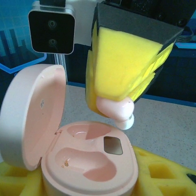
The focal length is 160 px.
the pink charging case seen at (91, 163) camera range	6.6 centimetres
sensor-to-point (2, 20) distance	53.7 centimetres
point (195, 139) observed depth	45.9 centimetres
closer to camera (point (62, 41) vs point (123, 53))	point (123, 53)
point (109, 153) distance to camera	6.8 centimetres
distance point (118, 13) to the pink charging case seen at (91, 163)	8.6 centimetres
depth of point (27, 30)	63.6 centimetres
